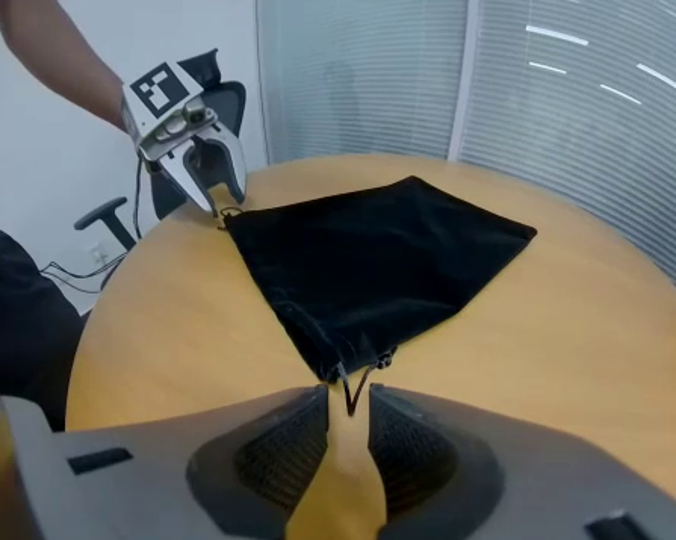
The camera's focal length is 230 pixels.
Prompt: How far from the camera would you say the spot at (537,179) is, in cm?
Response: Maybe 54.9 cm.

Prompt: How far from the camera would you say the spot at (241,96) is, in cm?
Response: Maybe 68.5 cm.

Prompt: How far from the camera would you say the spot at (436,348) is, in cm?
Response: Maybe 14.5 cm.

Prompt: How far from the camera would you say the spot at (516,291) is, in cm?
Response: Maybe 18.8 cm.

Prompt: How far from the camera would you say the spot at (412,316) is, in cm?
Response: Maybe 16.3 cm.

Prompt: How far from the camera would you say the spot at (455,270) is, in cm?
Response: Maybe 20.9 cm.

